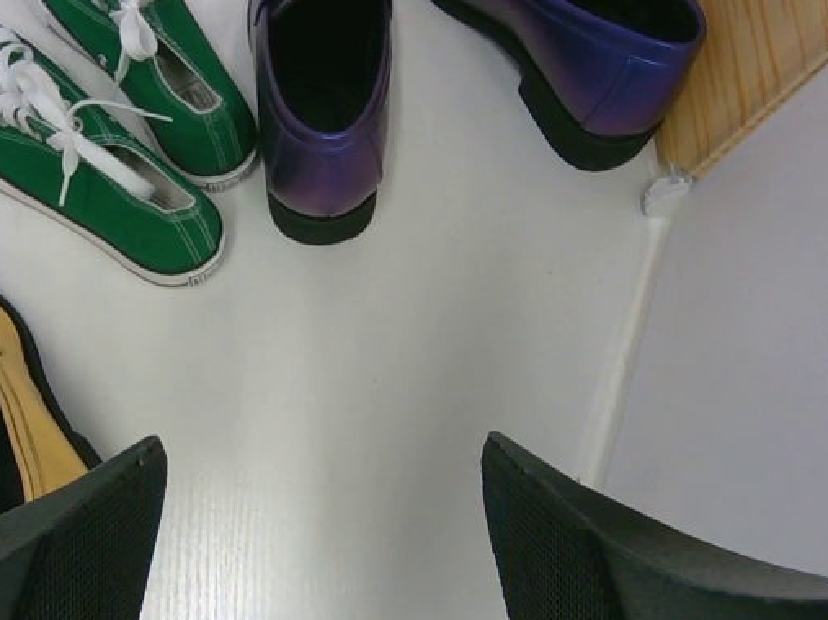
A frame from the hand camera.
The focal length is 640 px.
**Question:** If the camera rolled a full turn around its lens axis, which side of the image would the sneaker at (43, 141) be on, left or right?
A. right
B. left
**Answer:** B.

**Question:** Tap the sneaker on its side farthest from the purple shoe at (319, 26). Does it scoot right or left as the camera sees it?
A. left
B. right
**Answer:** B.

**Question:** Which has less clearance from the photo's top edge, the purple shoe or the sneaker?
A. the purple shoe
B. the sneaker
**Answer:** A.

